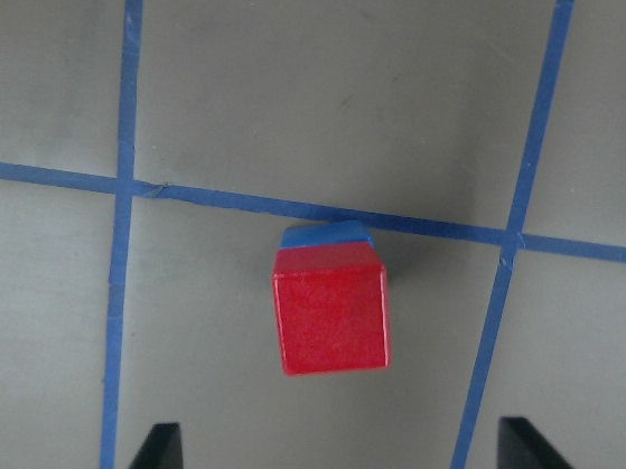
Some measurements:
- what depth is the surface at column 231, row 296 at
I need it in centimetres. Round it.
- 33 centimetres
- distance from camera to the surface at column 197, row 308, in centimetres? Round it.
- 33 centimetres
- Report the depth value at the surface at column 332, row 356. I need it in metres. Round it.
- 0.23 metres
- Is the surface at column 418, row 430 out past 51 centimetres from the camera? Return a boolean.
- false
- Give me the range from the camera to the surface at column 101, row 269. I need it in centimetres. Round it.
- 32 centimetres
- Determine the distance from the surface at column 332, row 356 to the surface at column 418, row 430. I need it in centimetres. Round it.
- 15 centimetres
